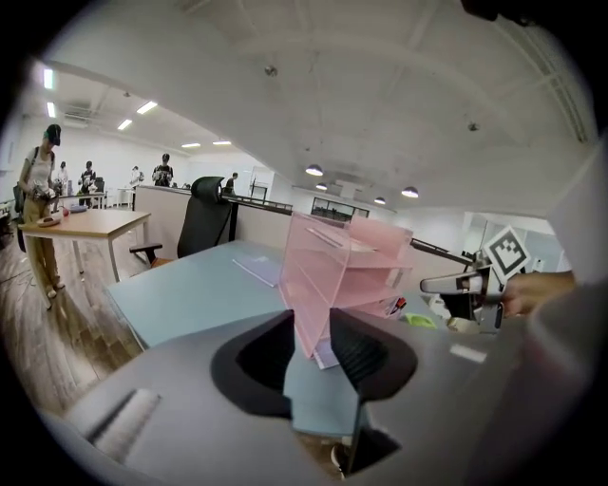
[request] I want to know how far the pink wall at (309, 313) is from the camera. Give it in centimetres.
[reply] Approximately 29.6 centimetres.
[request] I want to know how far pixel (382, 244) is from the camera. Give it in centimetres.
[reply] Approximately 41.8 centimetres.
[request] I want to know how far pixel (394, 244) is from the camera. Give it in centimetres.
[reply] Approximately 38.3 centimetres.
